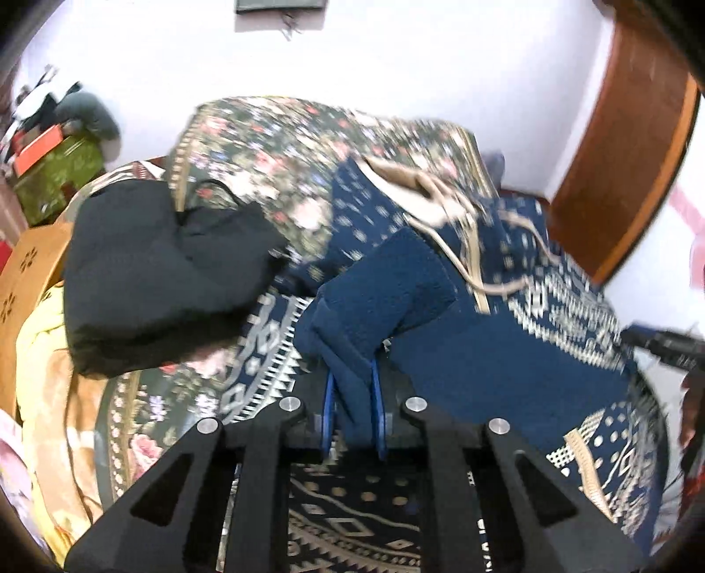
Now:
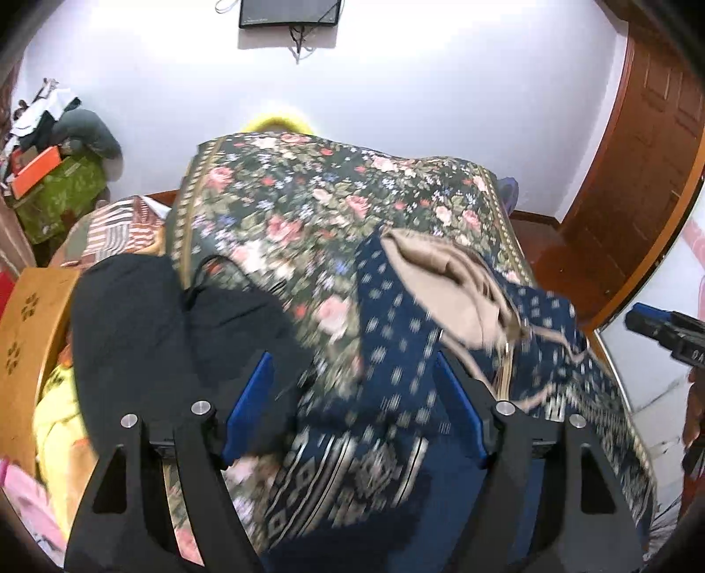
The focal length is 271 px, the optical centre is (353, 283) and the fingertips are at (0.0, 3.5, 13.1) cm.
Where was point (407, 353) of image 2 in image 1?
[372, 226]
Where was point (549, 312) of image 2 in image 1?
[514, 206]
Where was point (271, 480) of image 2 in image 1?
[233, 360]
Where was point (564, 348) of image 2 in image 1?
[535, 237]
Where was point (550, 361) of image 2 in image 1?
[519, 244]
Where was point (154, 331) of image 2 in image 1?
[146, 230]
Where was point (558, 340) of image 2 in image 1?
[526, 226]
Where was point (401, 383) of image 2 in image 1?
[364, 242]
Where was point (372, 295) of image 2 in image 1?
[344, 188]
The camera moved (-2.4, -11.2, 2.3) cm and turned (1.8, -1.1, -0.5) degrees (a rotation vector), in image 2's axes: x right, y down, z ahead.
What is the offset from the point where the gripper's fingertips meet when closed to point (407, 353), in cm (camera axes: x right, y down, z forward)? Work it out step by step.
Same point in image 1: (372, 226)
Lens distortion: small
Without the rotation = (372, 226) rotated by (-1.8, 1.1, 0.5) degrees = (378, 235)
Disparity in y = 235 - 353 = -118 px
Pixels from centre = 235 - 283 = -48 px
Depth = (focal length × move down - pixels from centre × move ahead) / disparity = (271 × (-11.2) - (-48) × 2.3) / (-118) = (-3035.2 - (-110.4)) / (-118) = -2924.8 / (-118) = 24.8 cm
Right of the camera ≈ 5.1 cm
Down from the camera ≈ 6.7 cm
Offset = (right, down, depth) - fingertips = (5.1, 6.7, 24.8) - (0.0, 3.5, 13.1) = (5.1, 3.2, 11.7) cm
If I closed now, would that point be between the fingertips? no
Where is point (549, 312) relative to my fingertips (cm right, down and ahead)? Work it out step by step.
Same point in image 1: (514, 206)
Lens distortion: too large to triangulate
Depth by eye ≈ 24.5 cm
Right of the camera ≈ 22.1 cm
Down from the camera ≈ 3.3 cm
Offset = (right, down, depth) - fingertips = (22.1, 3.3, 24.5) - (0.0, 3.5, 13.1) = (22.1, -0.2, 11.4) cm
If I closed now, would that point be between the fingertips? no
